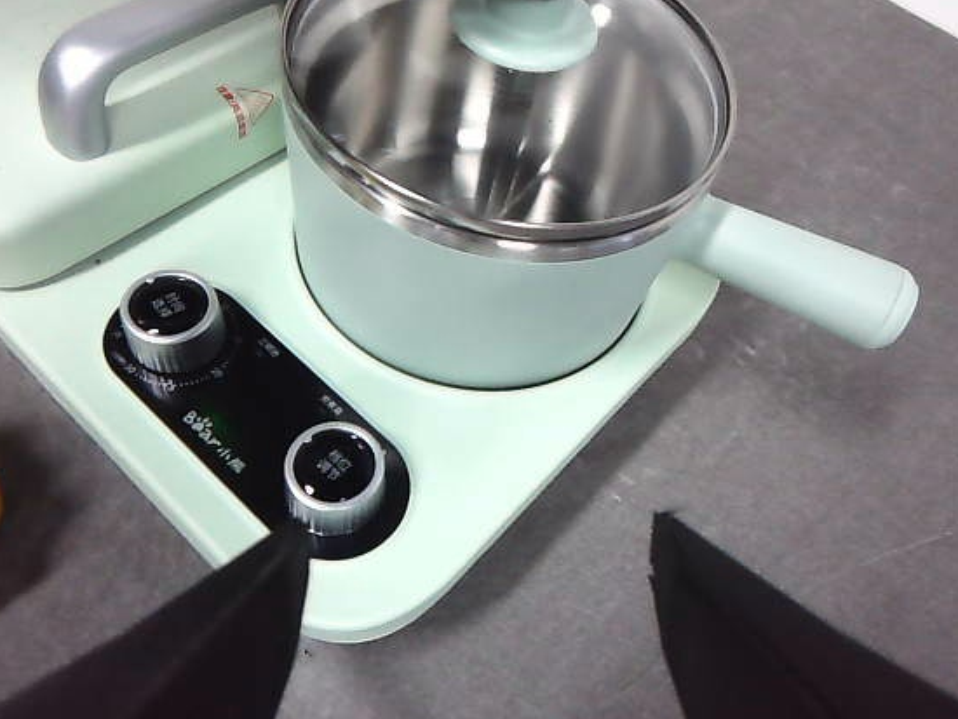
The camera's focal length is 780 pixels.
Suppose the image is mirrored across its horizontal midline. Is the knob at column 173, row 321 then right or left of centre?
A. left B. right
A
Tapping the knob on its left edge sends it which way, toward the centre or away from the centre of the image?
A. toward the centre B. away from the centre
A
